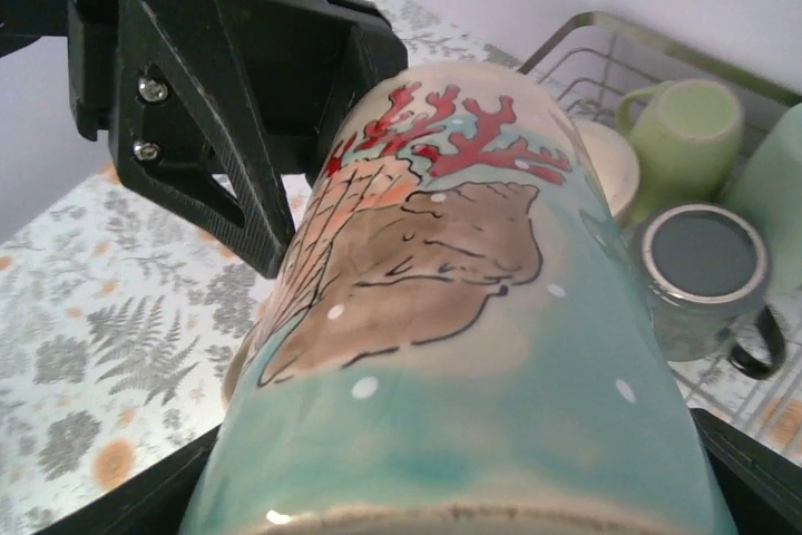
Question: If the cream cup were pushed sideways toward the image's middle, would it go left or right?
Answer: left

Question: If y coordinates were measured upward from the bottom edge of the photo, which of the upside-down dark grey-green mug seen at column 700, row 268 or the cream cup would have the smaller y?
Answer: the upside-down dark grey-green mug

Question: Which answer, left or right, is the mistaken side of the gripper where the upside-down dark grey-green mug seen at column 700, row 268 sits in the camera view?
Answer: left

